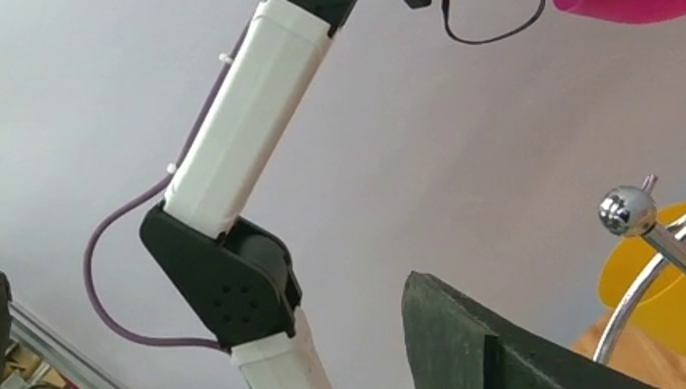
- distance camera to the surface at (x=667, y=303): 16.9 in.
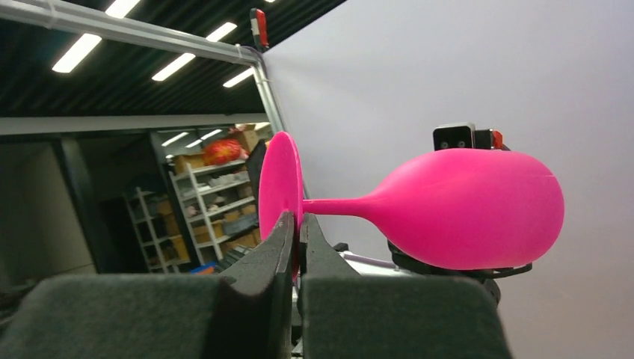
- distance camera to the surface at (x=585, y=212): 23.7 in.
